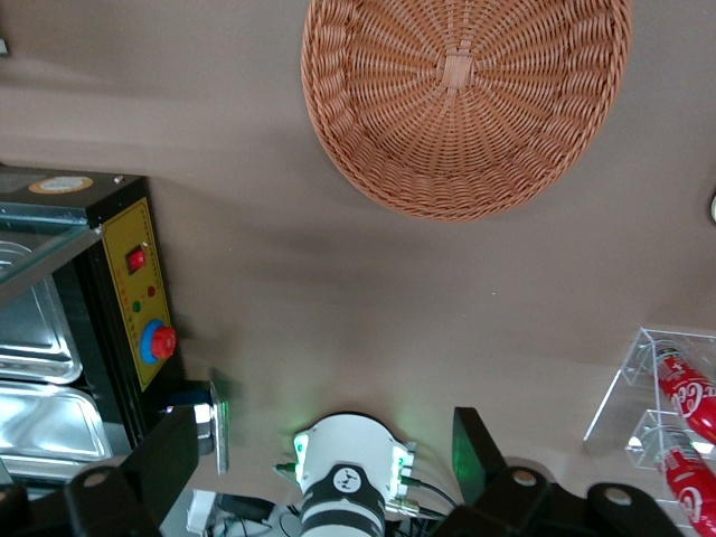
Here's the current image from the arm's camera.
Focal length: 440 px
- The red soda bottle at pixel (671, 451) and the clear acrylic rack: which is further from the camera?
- The clear acrylic rack
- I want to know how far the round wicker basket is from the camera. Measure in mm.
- 455 millimetres
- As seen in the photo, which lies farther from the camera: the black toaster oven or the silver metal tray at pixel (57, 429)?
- The silver metal tray
